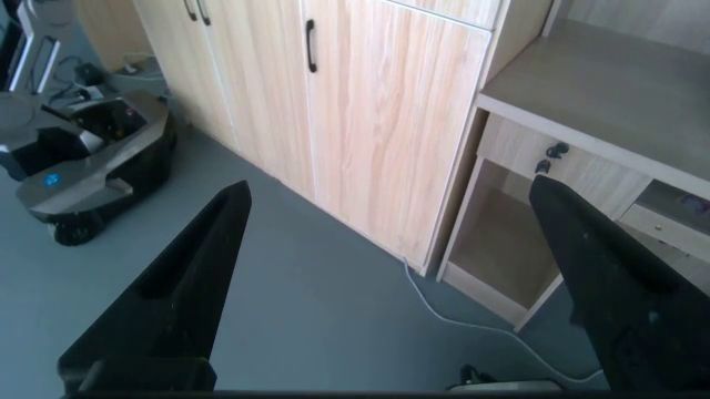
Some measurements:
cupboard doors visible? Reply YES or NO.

YES

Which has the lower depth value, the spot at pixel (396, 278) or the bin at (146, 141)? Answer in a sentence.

I can't spot any bin.

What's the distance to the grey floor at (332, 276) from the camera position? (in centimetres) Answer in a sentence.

The grey floor at (332, 276) sits about 105 cm away.

